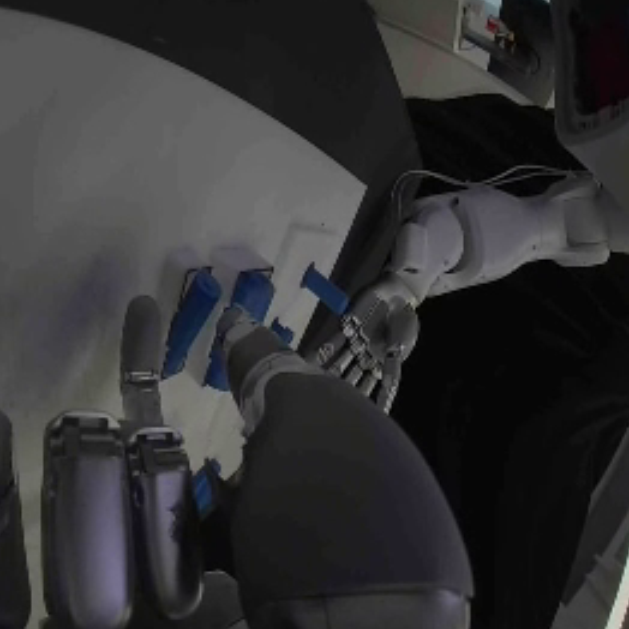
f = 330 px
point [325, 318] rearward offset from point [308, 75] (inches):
12.0
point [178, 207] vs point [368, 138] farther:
point [368, 138]
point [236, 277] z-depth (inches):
6.8
